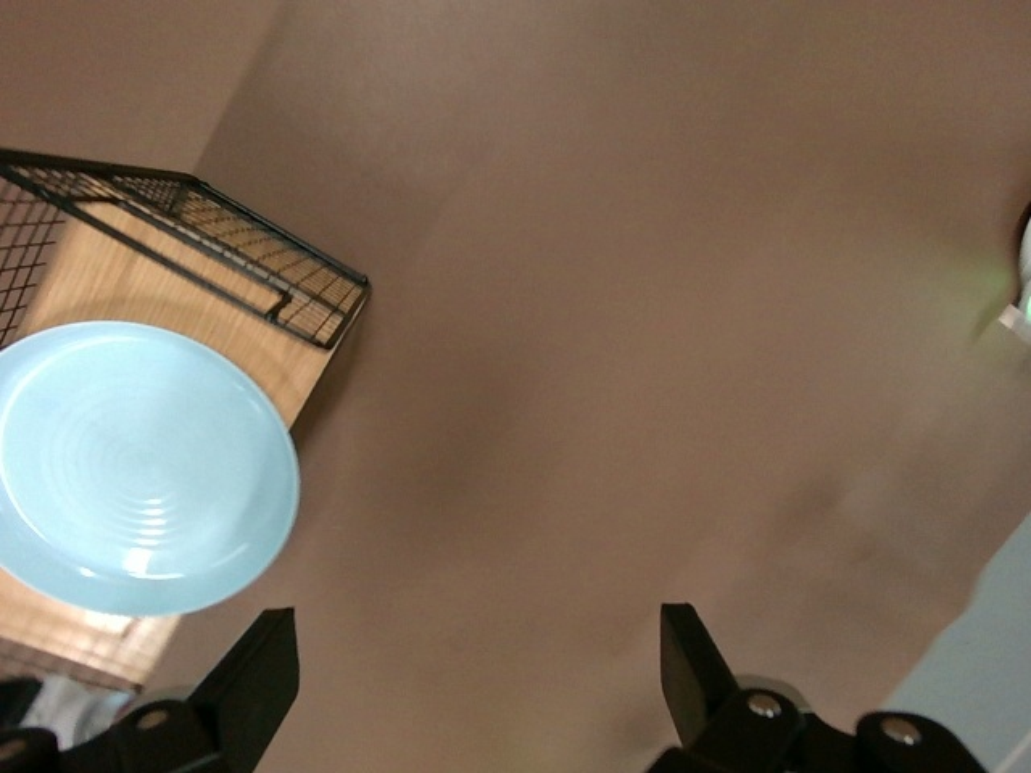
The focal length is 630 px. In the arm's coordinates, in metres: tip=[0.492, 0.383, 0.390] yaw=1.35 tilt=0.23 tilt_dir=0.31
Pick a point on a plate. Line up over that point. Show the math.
Plate: pixel (137, 467)
Where the gripper would land: (448, 320)
Offset right in the picture ~ -0.190 m
Offset up in the picture ~ -0.049 m
Picture right, in the arm's axes = (cos(yaw), sin(yaw)) = (cos(1.35), sin(1.35)) = (0.219, 0.976)
Picture up, in the arm's axes = (-sin(yaw), cos(yaw)) = (-0.976, 0.219)
Move = offset right * picture right + offset up * picture up = -0.190 * (0.219, 0.976) + (-0.049) * (-0.976, 0.219) = (0.006, -0.196) m
Target = tip + move = (0.492, 0.383) + (0.006, -0.196) = (0.498, 0.187) m
Distance to move = sqrt(0.006**2 + (-0.196)**2) = 0.196 m
Lined up before moving (within 0.02 m)? 0.196 >= 0.02, so no
